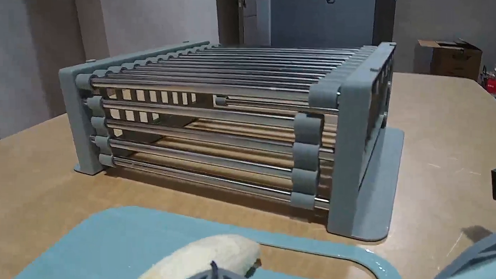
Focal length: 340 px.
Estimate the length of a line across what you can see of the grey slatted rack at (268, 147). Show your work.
Actual size ≈ 30.3 cm
Opposite edges: (74, 138), (403, 142)
Size in the image = √((403 - 74)² + (142 - 138)²) = 329 px
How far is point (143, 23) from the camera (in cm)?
204.3
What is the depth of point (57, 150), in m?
0.354
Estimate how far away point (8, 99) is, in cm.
151.1
